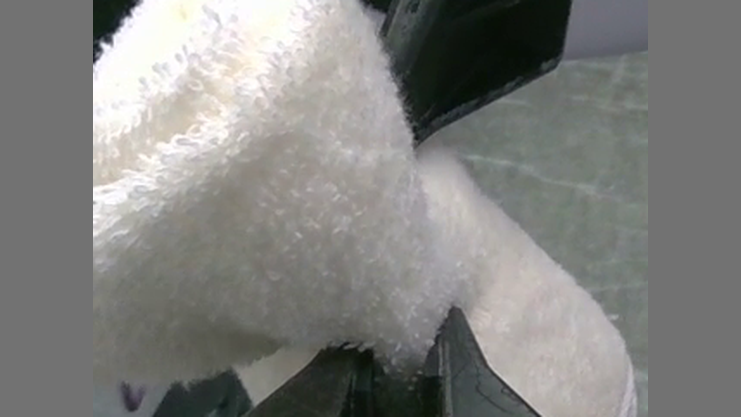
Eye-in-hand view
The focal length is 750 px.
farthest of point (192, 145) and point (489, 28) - Point (489, 28).
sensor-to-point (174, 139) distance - 9.2 cm.
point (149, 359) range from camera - 10.4 cm.
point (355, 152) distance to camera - 9.5 cm.
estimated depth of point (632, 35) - 69.3 cm.
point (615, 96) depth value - 64.5 cm.
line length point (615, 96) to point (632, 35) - 8.6 cm.
